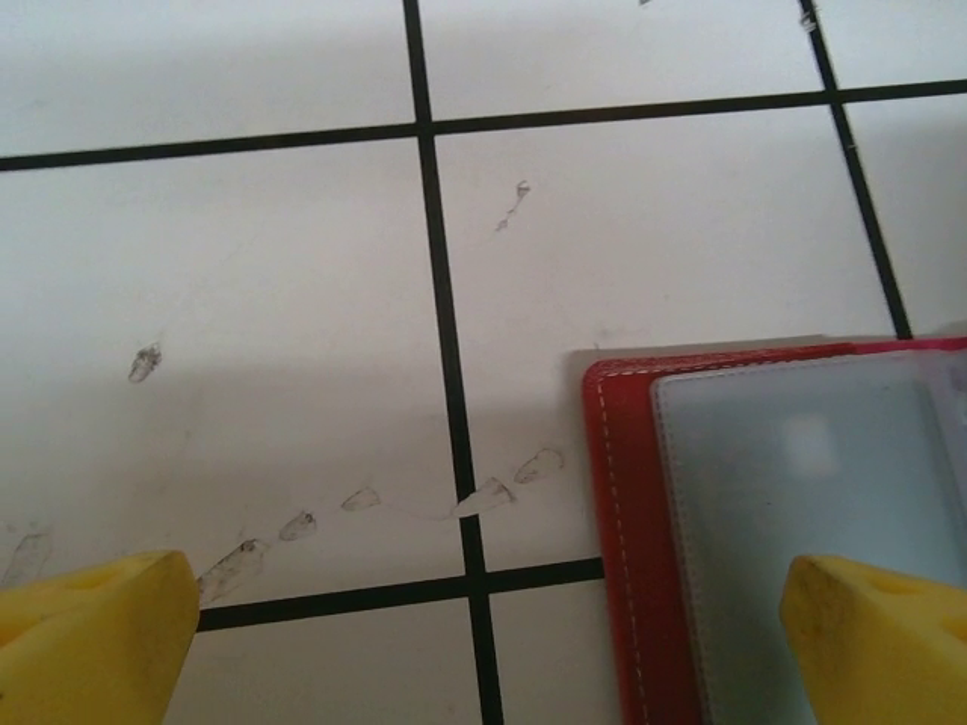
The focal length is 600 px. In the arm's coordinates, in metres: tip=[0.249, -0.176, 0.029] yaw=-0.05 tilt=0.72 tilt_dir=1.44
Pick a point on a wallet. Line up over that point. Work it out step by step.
Wallet: pixel (753, 459)
Spot straight below the gripper: (480, 571)
Offset right in the image ~ 0.054 m
Offset up in the image ~ 0.022 m
Image right, in the arm's axes = (cos(yaw), sin(yaw)) = (cos(-0.05), sin(-0.05)) = (0.999, -0.050)
Image up, in the arm's axes = (-sin(yaw), cos(yaw)) = (0.050, 0.999)
Move = offset right * image right + offset up * image up = 0.054 * (0.999, -0.050) + 0.022 * (0.050, 0.999) = (0.055, 0.019) m
New position = tip + move = (0.249, -0.176) + (0.055, 0.019) = (0.304, -0.157) m
Distance to move = sqrt(0.055**2 + 0.019**2) = 0.058 m
Lined up already (within 0.02 m)? 0.058 >= 0.02, so no
